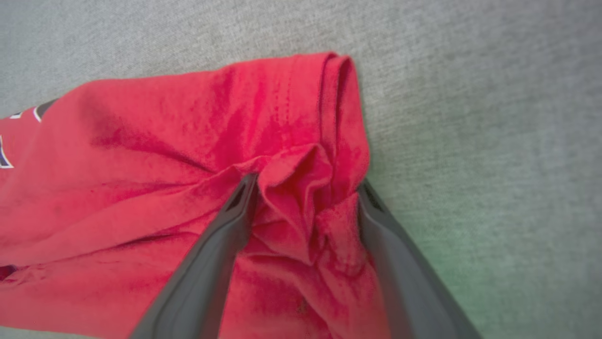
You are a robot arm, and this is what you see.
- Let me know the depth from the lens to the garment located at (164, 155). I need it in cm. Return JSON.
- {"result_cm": 10.6}
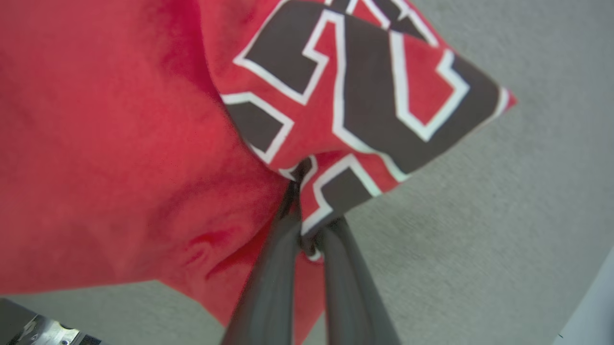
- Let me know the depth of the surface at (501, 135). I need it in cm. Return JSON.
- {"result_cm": 14.5}
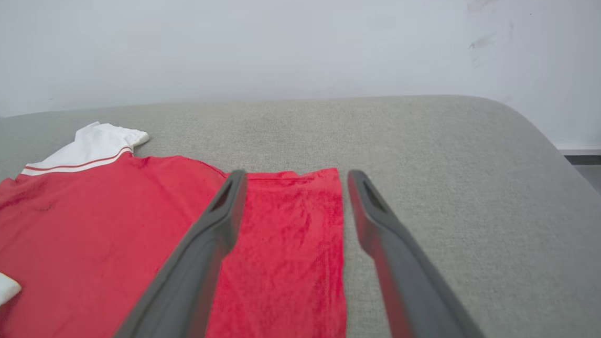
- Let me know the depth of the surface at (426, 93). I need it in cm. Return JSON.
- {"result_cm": 60.2}
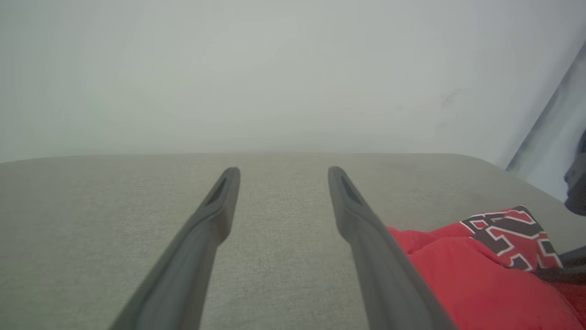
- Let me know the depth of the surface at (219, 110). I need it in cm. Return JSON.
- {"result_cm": 56.7}
